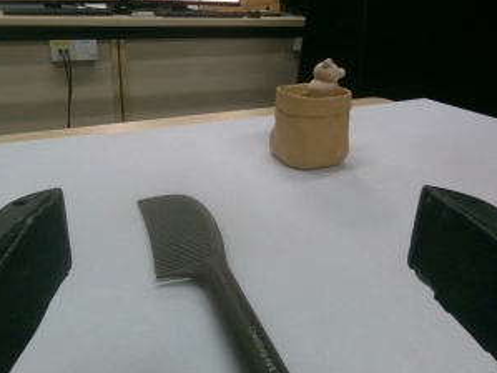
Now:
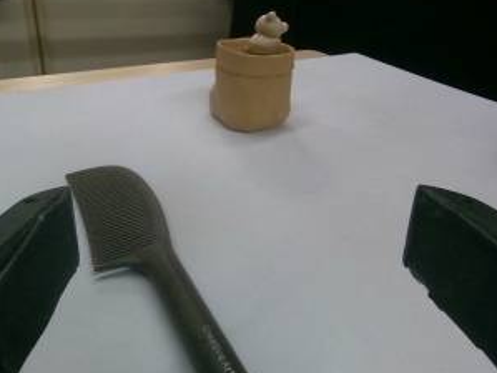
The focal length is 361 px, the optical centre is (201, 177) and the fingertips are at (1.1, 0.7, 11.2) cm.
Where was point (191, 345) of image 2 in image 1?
[238, 344]
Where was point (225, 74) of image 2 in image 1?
[283, 115]
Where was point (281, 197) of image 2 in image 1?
[336, 228]
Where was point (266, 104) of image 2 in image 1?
[324, 142]
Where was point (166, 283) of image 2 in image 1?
[219, 291]
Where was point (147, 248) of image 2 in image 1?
[203, 262]
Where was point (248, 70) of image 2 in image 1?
[305, 111]
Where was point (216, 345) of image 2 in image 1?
[260, 344]
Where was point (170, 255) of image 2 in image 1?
[224, 269]
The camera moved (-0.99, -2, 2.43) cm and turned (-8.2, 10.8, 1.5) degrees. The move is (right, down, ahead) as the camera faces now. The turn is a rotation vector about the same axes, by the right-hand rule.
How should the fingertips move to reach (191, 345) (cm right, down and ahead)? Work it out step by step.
Match in image 1: (238, 344)
Lens distortion: small
Without the rotation = (238, 344) rotated by (8.2, -10.8, -1.5) degrees = (173, 284)
Shift in y = 284 − 345 = -61 px
Pixels from centre = 284 − 177 = 107 px
Depth = (focal length × move down − pixels from centre × move ahead) ÷ shift = (361 × (-2) − 107 × 2.43) ÷ (-61) = (-722 − 260.01) ÷ (-61) = -982.01 ÷ (-61) = 16.1 cm
Right of the camera = (x − centre x) × depth ÷ focal length = (191 − 201) × 16.1 ÷ 361 = -0.4 cm
Down from the camera = (y − centre y) × depth ÷ focal length = (345 − 177) × 16.1 ÷ 361 = 7.5 cm
Offset = (right, down, depth) − fingertips = (-0.4, 7.5, 16.1) − (1.1, 0.7, 11.2) = (-1.5, 6.8, 4.9) cm
Between the fingers? no
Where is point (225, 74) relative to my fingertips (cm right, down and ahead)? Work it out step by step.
Match in image 1: (283, 115)
Lens distortion: small
Without the rotation = (283, 115) rotated by (8.2, -10.8, -1.5) degrees = (213, 61)
Shift in y = 61 − 74 = -13 px
Pixels from centre = 61 − 177 = -116 px
Depth = (focal length × move down − pixels from centre × move ahead) ÷ shift = (361 × (-2) − (-116) × 2.43) ÷ (-13) = (-722 − (-281.88)) ÷ (-13) = -440.12 ÷ (-13) = 33.9 cm
Right of the camera = (x − centre x) × depth ÷ focal length = (225 − 201) × 33.9 ÷ 361 = 2.3 cm
Down from the camera = (y − centre y) × depth ÷ focal length = (74 − 177) × 33.9 ÷ 361 = -9.7 cm
Offset = (right, down, depth) − fingertips = (2.3, -9.7, 33.9) − (1.1, 0.7, 11.2) = (1.2, -10.4, 22.7) cm
Between the fingers? no
